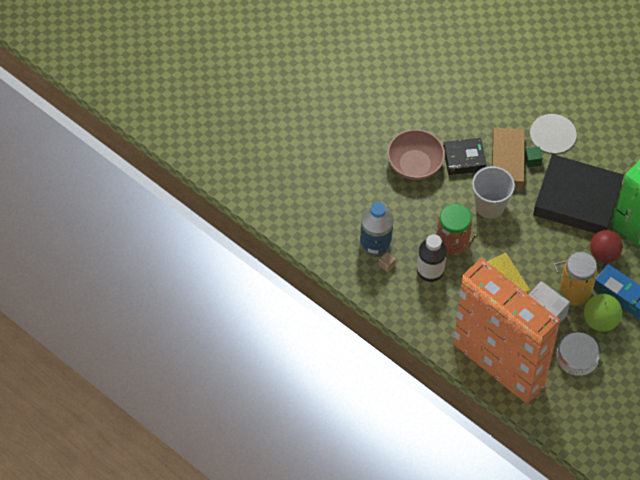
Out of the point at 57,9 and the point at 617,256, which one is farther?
the point at 57,9

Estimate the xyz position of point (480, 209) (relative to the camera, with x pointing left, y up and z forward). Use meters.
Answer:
(-0.331, 0.063, 4.513)

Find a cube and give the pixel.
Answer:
(533, 156)

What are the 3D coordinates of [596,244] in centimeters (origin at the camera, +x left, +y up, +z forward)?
(-56.2, -0.9, 444.4)

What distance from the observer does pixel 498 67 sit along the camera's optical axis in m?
4.727

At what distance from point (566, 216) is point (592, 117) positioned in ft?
0.915

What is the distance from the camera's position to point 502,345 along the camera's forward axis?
4.222 meters

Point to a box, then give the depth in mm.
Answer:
(505,330), 4168 mm

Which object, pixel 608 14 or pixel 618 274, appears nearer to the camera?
pixel 618 274

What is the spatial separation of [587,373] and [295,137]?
31.79 inches

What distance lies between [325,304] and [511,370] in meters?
1.173

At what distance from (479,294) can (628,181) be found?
0.439 metres

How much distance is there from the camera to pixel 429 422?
3.998 meters

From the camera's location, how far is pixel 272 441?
465.8 centimetres

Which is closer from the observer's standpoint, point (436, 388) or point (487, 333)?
point (487, 333)

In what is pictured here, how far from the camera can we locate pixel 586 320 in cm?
438.2

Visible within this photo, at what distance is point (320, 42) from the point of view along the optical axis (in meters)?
4.754

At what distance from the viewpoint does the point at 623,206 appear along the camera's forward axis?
444.1cm

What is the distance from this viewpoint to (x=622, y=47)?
15.611ft
